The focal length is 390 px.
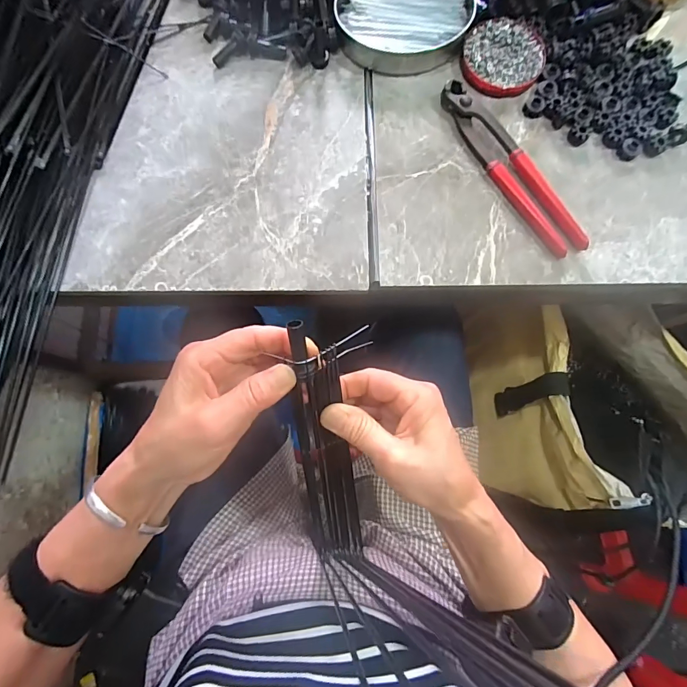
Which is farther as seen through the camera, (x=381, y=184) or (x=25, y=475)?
(x=25, y=475)

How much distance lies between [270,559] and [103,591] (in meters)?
0.19

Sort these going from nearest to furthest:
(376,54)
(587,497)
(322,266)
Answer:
(322,266) → (376,54) → (587,497)

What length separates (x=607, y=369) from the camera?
0.60m

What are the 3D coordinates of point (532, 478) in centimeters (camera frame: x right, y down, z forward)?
(29.2, 21.1, 60.1)

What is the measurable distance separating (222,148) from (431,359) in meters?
0.32

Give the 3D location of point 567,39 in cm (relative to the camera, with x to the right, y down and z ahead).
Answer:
(22.1, -29.9, 41.0)

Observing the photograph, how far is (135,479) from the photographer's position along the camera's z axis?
232 millimetres

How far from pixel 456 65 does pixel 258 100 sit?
0.21 metres

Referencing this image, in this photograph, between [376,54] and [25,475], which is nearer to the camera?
[376,54]

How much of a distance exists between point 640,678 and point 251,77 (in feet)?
4.49

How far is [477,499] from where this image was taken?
0.861ft

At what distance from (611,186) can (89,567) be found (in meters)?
0.53

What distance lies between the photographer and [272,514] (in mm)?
462

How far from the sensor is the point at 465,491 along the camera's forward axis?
0.26 meters

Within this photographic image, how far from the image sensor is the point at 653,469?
43.5cm

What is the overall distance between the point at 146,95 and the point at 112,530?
1.323ft

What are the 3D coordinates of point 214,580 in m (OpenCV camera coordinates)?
(-0.135, 0.247, 0.387)

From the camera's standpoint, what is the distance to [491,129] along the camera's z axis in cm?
38.9

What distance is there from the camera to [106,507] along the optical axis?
0.782 feet

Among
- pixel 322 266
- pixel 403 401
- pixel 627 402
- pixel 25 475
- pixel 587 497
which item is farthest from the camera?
pixel 25 475

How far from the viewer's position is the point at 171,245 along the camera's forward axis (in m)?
0.36
